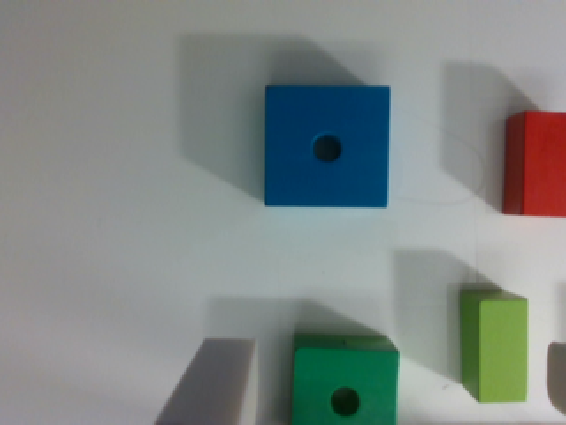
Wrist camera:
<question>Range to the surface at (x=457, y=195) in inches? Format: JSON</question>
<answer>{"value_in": 13.2}</answer>
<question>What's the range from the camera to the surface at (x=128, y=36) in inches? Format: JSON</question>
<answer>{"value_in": 13.1}</answer>
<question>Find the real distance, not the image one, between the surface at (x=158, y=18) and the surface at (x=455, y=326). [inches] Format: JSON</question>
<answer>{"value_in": 10.4}</answer>
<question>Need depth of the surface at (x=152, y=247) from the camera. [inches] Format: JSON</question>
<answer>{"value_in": 13.3}</answer>
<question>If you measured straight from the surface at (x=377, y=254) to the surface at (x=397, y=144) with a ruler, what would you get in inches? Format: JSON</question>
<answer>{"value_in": 2.7}</answer>
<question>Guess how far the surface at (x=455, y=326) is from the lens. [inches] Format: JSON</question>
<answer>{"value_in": 13.4}</answer>
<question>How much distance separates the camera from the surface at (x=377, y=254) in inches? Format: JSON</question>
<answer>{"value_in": 13.3}</answer>
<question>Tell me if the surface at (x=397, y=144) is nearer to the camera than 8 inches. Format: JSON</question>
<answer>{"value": false}</answer>
